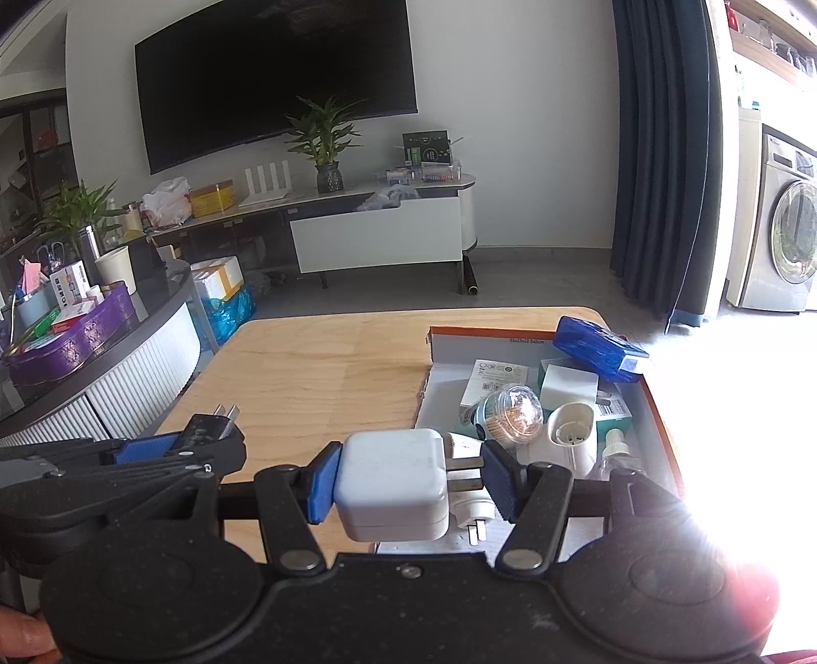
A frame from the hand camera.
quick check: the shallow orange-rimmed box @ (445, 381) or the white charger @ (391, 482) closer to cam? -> the white charger
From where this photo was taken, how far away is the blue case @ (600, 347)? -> 305mm
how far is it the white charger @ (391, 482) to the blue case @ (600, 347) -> 267mm
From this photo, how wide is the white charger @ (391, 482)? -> 33mm
